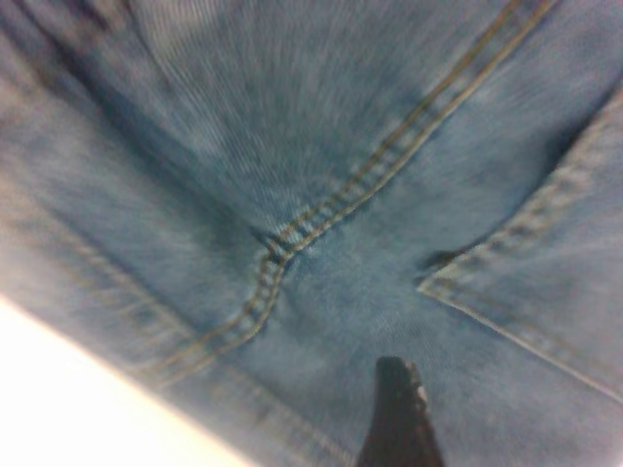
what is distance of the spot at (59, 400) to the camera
18.2 centimetres
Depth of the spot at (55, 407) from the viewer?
18.2 centimetres
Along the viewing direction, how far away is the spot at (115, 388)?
18.5 centimetres
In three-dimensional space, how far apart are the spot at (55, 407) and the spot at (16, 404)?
1.1 centimetres
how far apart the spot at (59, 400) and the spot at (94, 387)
1.1 centimetres
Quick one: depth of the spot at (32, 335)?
17.4 centimetres
